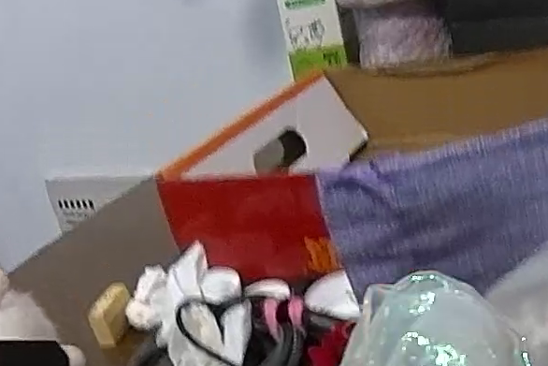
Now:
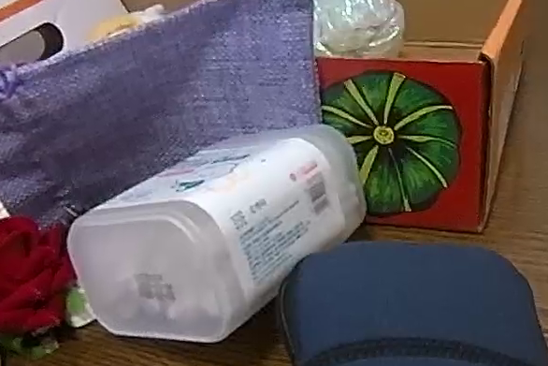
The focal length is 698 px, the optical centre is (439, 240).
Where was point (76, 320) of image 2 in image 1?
out of view
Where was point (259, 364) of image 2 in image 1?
out of view
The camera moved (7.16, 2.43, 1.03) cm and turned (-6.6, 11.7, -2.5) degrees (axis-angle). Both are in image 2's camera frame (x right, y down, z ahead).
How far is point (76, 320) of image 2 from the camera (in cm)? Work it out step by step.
Same point in image 1: out of view, so can't triangulate
Depth ≈ 22.5 cm
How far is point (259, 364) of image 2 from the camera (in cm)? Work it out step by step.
Same point in image 1: out of view, so can't triangulate
Depth ≈ 21.4 cm
